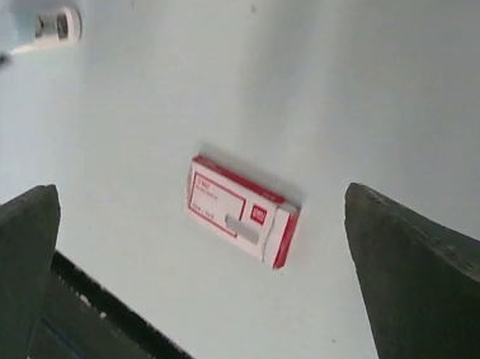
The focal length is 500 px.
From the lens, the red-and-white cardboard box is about 29.2 centimetres away.
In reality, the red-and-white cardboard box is 4.2 centimetres wide.
